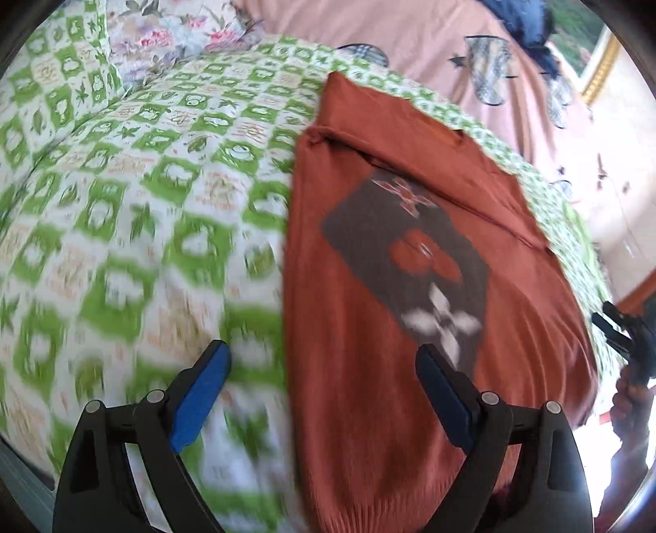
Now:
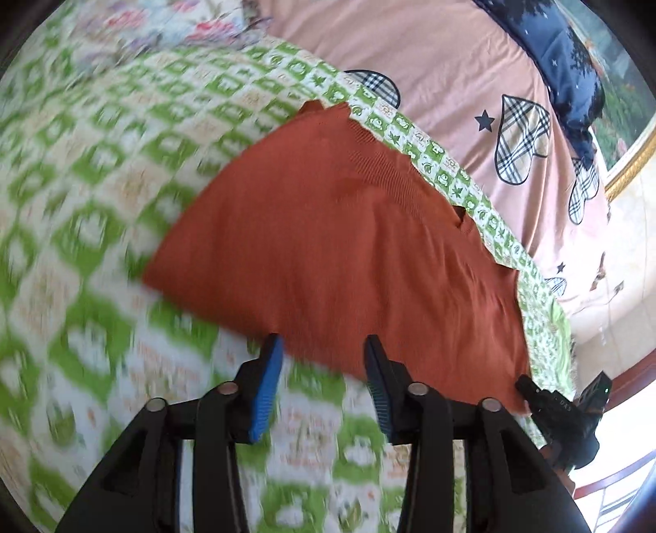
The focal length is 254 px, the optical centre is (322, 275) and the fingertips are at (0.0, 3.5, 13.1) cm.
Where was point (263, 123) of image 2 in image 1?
[306, 93]
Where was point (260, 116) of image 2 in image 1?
[300, 89]
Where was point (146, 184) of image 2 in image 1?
[261, 129]
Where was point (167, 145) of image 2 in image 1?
[257, 111]
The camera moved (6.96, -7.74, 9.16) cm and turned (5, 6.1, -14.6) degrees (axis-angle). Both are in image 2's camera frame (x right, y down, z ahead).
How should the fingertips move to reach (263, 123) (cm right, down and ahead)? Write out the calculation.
Same point in image 1: (306, 93)
Lens distortion: too large to triangulate
Depth by eye ≈ 22.9 cm
Right of the camera ≈ -6.3 cm
Down from the camera ≈ -16.1 cm
Offset = (right, down, depth) - fingertips = (-6.3, -16.1, 22.9) - (0.0, 3.5, 13.1) = (-6.3, -19.6, 9.8) cm
Between the fingers? no
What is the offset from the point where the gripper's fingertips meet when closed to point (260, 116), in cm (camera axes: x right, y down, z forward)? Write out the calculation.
Same point in image 1: (300, 89)
Lens distortion: too large to triangulate
Depth by eye ≈ 23.1 cm
Right of the camera ≈ -6.8 cm
Down from the camera ≈ -17.4 cm
Offset = (right, down, depth) - fingertips = (-6.8, -17.4, 23.1) - (0.0, 3.5, 13.1) = (-6.8, -20.9, 10.0) cm
Between the fingers? no
